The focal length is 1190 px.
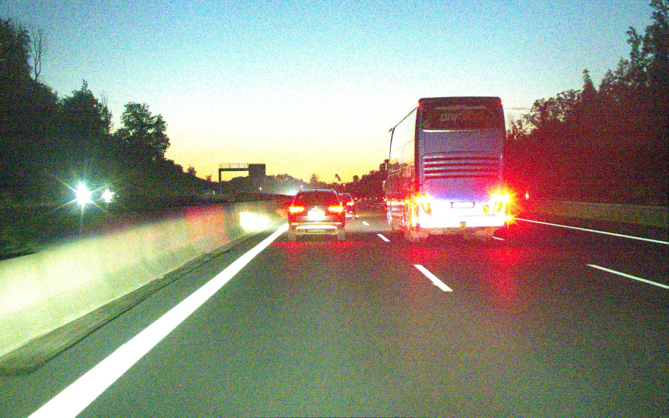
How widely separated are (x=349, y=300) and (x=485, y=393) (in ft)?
25.5

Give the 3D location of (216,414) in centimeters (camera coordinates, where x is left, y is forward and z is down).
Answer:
(79, 817, 143)

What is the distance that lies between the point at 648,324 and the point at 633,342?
1738 millimetres

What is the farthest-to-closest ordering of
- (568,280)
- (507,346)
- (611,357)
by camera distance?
1. (568,280)
2. (507,346)
3. (611,357)

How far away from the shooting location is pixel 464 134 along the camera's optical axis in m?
31.0

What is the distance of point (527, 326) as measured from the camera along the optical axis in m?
13.4

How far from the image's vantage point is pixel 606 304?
1603cm

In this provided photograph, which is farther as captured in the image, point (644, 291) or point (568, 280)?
point (568, 280)

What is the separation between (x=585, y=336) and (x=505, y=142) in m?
18.9

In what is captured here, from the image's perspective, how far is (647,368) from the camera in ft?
33.8

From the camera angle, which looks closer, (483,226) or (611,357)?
(611,357)

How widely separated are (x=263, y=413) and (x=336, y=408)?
1.78ft

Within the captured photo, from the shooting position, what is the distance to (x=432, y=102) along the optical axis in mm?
31131

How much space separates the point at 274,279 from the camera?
20.1m

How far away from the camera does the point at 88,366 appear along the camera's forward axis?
1037cm

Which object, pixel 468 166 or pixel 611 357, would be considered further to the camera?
pixel 468 166

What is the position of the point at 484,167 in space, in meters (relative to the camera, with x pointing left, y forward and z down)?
(-3.96, 31.02, -0.98)

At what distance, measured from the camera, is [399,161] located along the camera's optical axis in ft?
144

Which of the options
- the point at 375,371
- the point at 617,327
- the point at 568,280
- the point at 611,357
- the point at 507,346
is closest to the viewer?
the point at 375,371

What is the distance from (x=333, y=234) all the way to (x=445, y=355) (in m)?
23.7

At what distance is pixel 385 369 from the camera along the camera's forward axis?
10.4 m

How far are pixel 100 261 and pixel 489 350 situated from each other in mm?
6733

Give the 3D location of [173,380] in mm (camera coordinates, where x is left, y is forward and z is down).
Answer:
(1277, 9591, 1404)
